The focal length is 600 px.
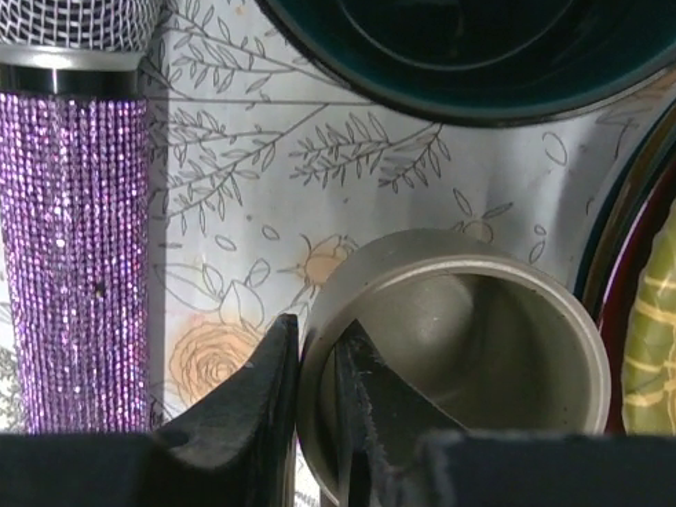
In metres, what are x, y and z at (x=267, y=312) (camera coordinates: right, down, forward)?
(-0.024, 0.020, 0.200)

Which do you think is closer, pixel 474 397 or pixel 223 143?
pixel 474 397

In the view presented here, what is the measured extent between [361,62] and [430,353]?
0.100 m

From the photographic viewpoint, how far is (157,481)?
3.2 centimetres

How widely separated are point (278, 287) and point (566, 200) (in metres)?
0.094

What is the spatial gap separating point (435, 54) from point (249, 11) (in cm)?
5.6

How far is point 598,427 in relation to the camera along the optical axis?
0.420 ft

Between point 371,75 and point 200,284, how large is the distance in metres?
0.123

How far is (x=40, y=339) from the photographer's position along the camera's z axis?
16.8 centimetres

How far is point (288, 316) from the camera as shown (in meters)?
0.141

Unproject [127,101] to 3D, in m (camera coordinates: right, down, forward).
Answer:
(-0.055, -0.040, 0.154)

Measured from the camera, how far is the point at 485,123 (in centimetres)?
9.5

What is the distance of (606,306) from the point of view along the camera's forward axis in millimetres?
138

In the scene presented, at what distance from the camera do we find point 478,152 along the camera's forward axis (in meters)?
0.179

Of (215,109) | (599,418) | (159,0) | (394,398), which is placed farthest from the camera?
(215,109)

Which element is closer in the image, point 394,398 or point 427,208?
point 394,398

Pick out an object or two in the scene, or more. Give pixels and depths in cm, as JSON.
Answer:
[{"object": "small cup", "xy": [482, 312], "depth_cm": 16.9}, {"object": "microphone", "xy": [68, 263], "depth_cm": 15.9}]

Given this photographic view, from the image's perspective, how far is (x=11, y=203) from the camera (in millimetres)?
154
